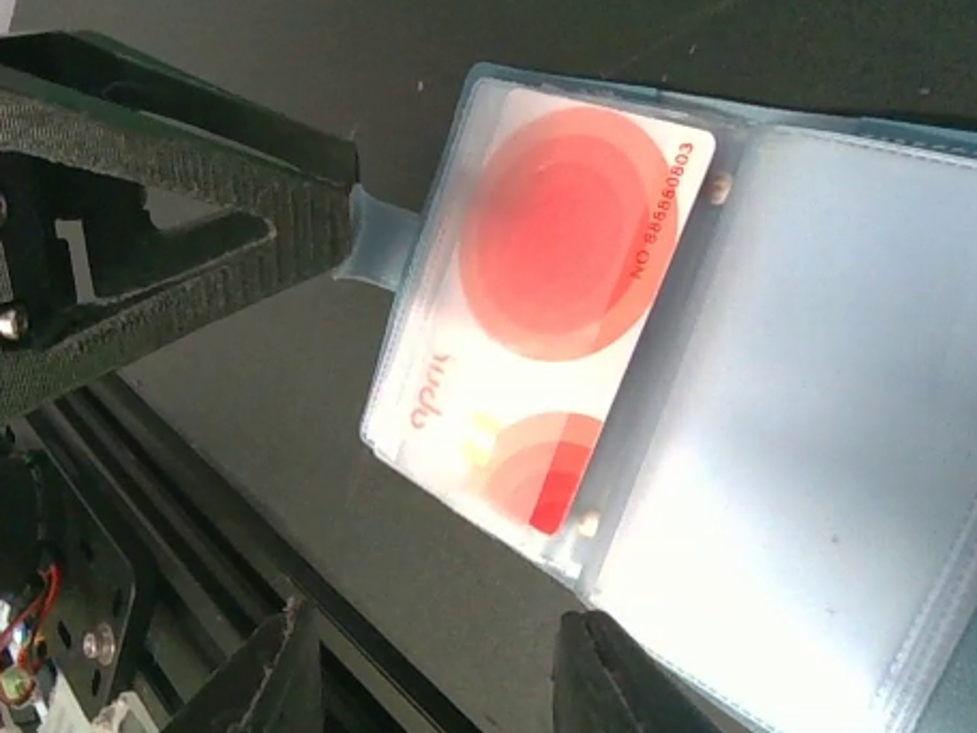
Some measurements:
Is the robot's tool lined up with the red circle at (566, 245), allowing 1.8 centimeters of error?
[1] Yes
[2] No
2
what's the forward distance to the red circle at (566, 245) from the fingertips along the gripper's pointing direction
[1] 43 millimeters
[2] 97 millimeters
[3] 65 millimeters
2
